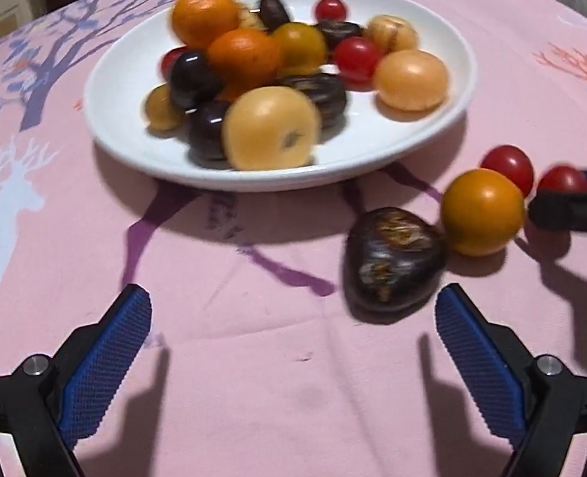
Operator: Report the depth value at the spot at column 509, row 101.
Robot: about 21.5 centimeters
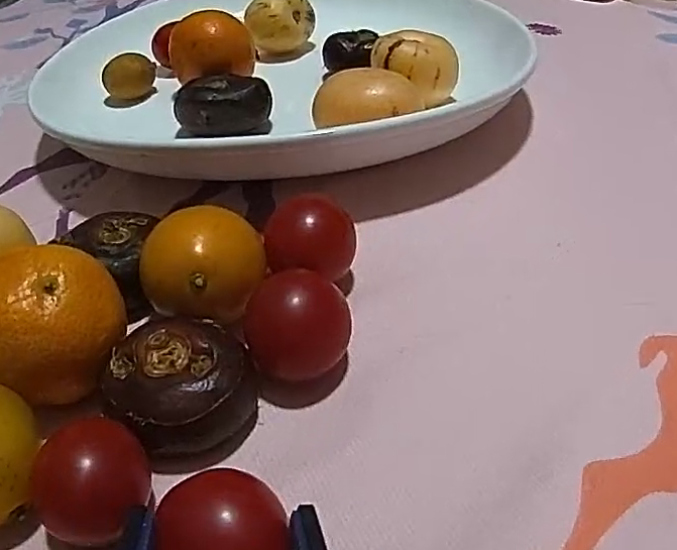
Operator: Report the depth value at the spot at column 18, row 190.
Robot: about 27.0 centimeters
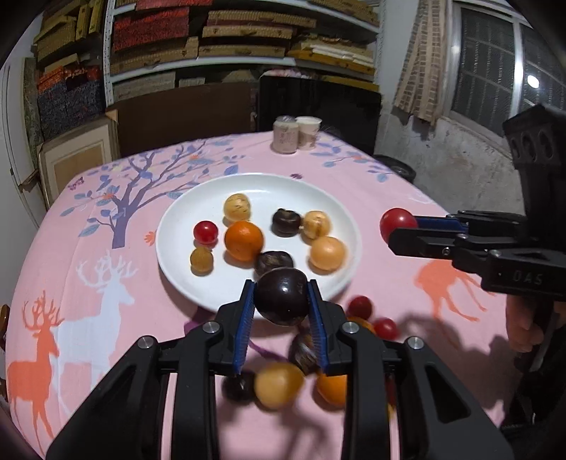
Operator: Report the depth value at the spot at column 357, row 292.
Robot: about 24.0 centimeters
